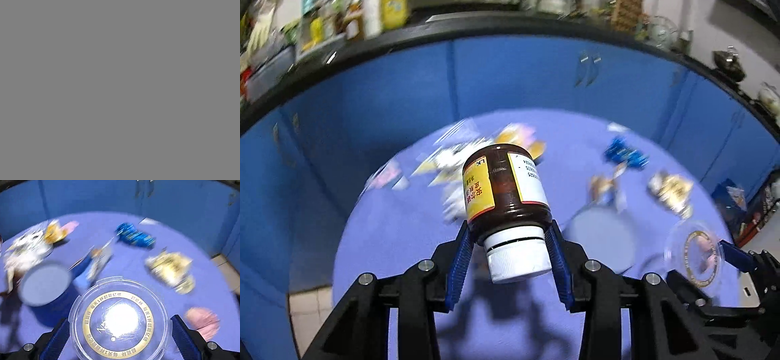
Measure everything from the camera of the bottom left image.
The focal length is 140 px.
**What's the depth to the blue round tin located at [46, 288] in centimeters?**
15.1

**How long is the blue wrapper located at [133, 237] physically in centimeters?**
8.3

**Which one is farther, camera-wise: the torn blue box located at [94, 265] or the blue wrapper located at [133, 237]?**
blue wrapper

